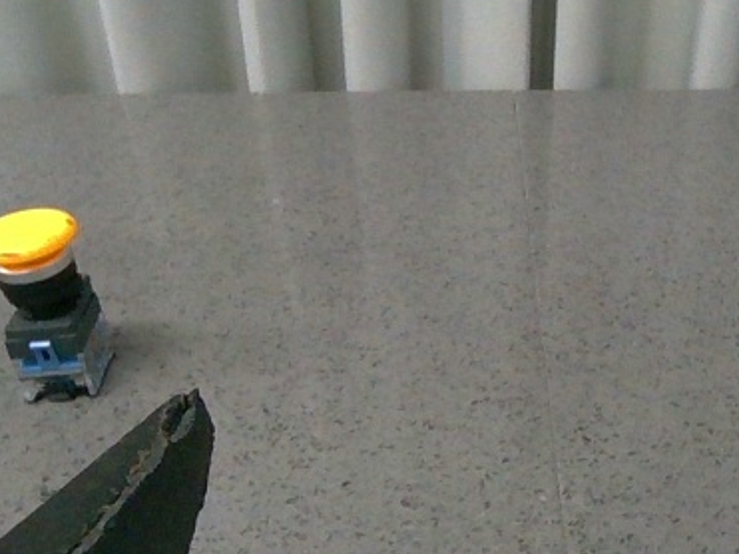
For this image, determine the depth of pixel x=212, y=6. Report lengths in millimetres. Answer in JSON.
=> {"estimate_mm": 696}
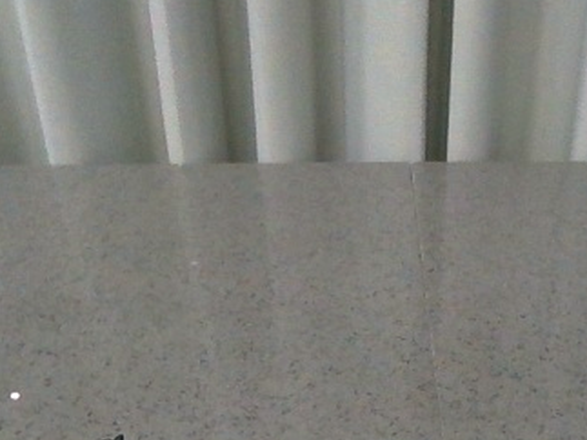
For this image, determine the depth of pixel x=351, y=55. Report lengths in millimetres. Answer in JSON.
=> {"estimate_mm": 680}
